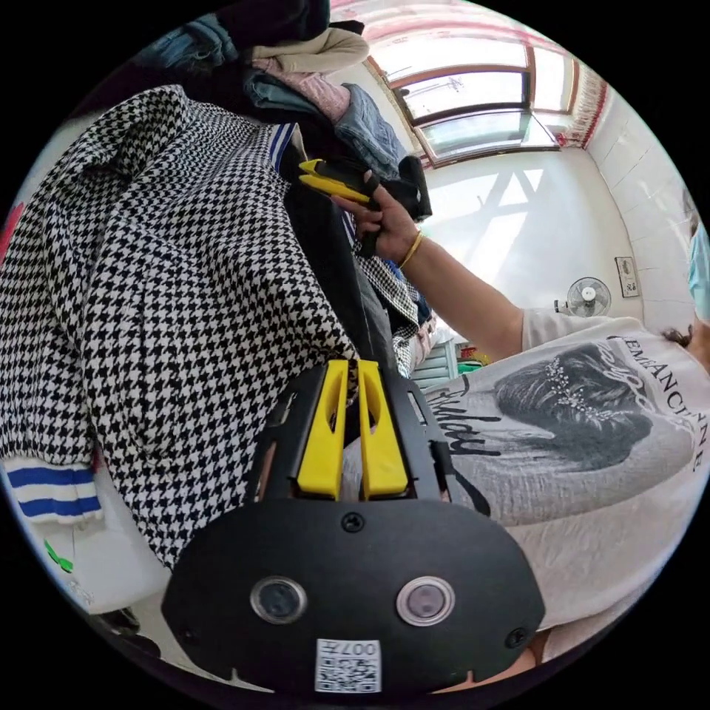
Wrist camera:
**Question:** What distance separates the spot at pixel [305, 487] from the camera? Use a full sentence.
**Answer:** The distance from the camera to the spot at pixel [305, 487] is 6.0 cm.

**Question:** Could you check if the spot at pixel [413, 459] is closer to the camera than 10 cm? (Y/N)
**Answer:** Y

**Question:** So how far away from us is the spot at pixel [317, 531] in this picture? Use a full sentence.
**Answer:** The spot at pixel [317, 531] sits 4.3 cm from the camera.

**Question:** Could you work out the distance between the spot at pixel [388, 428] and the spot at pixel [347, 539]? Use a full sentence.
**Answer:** Measured point to point, the spot at pixel [388, 428] and the spot at pixel [347, 539] are 4.6 cm apart.

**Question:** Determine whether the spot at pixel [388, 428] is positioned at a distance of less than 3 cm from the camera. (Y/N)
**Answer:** N

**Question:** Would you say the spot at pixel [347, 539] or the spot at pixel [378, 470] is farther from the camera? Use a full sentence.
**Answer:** Measured from the camera, the farther of the spot at pixel [347, 539] and the spot at pixel [378, 470] is the spot at pixel [378, 470].

